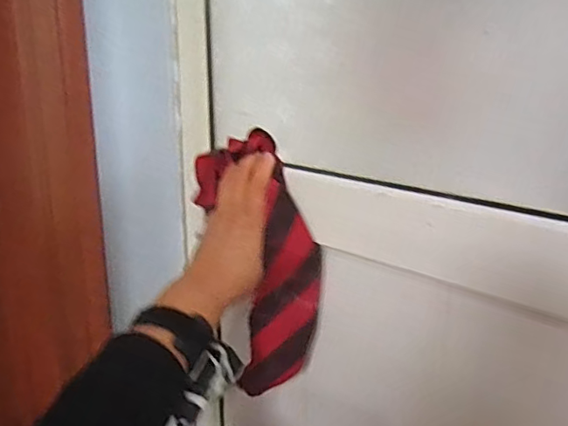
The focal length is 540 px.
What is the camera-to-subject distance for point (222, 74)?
0.540 meters

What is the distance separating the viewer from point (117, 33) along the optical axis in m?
0.503

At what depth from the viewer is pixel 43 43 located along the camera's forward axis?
451mm

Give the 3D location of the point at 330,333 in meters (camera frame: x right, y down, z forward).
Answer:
(0.044, 0.113, 0.505)

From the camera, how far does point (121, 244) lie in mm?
540

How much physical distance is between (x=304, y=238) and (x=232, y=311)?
19.4 cm

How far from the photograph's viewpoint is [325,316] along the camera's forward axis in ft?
1.652

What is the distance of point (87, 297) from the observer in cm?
52.2

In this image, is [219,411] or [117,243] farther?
[219,411]

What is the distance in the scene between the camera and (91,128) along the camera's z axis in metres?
0.495

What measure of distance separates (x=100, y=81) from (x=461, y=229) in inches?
13.52

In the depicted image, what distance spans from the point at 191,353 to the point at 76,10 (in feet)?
1.017

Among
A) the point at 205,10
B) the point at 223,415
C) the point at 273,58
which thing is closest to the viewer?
the point at 273,58

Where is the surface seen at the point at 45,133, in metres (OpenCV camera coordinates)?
(-0.209, -0.070, 0.471)

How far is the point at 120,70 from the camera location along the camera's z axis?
1.680 feet

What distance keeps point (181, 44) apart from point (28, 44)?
15.6cm

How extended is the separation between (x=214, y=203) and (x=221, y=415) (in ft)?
0.960

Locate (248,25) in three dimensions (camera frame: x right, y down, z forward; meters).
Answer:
(-0.033, -0.175, 0.502)

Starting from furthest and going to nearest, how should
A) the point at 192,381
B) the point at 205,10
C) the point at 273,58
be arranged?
the point at 205,10, the point at 273,58, the point at 192,381

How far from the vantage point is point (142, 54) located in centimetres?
52.9

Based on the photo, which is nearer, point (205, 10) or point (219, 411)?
point (205, 10)

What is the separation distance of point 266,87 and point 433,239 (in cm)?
21.1

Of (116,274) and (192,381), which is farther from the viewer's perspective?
(116,274)
